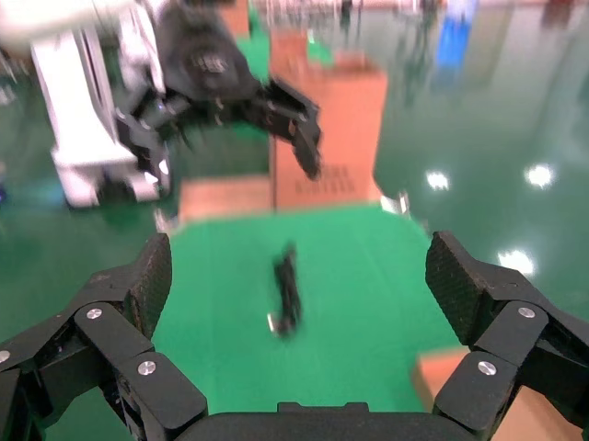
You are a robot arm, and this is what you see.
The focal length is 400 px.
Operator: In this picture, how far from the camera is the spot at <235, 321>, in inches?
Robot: 27.1 in or so.
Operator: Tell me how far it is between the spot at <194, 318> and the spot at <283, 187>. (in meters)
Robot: It's about 0.951 m.
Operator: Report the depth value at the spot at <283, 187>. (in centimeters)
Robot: That's 158.3 cm.
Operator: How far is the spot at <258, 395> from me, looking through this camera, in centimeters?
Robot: Roughly 57.8 cm.
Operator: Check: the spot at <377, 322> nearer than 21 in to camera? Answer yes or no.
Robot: No.
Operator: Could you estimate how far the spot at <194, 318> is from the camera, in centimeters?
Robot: Looks like 69.0 cm.
